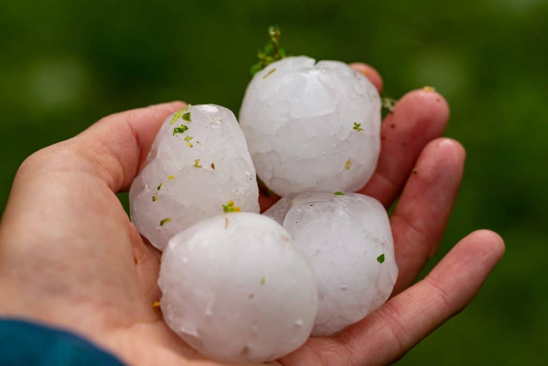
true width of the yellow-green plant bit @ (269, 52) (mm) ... 7
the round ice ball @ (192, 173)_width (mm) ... 41
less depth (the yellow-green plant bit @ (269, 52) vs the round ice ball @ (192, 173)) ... round ice ball
